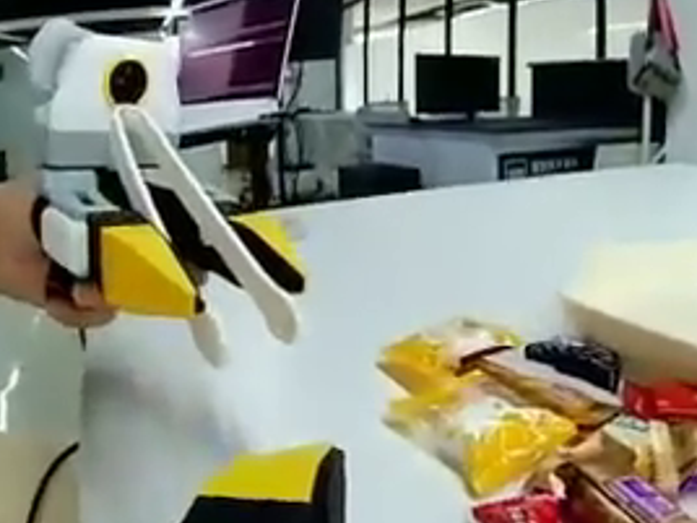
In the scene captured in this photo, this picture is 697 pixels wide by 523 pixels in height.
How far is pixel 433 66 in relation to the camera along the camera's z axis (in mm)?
2925

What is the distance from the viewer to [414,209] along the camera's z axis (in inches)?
28.32

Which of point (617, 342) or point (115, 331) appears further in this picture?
point (115, 331)

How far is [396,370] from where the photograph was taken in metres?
0.29

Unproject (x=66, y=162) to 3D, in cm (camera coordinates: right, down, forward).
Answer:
(-13.9, -4.2, 23.7)

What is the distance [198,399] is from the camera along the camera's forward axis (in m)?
0.28

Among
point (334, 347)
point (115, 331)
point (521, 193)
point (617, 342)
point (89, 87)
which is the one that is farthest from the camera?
point (521, 193)

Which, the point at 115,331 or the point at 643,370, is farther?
the point at 115,331

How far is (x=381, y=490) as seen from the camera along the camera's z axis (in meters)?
0.20

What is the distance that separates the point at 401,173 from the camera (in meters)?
2.78

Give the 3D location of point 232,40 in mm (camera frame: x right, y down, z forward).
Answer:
(-244, -410, 986)

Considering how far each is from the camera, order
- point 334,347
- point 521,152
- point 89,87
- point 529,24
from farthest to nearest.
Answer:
point 529,24 → point 521,152 → point 334,347 → point 89,87

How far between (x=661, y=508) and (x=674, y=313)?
20.9 centimetres

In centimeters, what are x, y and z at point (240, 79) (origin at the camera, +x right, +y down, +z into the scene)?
(-21.1, -32.1, 95.6)

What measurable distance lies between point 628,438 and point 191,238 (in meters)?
0.20

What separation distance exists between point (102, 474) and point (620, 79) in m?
3.39

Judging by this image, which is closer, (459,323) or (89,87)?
(89,87)

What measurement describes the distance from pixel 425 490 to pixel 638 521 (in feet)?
0.27

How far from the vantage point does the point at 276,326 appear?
20.1cm

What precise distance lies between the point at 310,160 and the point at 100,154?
3.90 metres

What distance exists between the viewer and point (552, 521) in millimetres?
156

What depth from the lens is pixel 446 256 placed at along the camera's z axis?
19.79 inches

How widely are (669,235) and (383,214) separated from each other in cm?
35.2
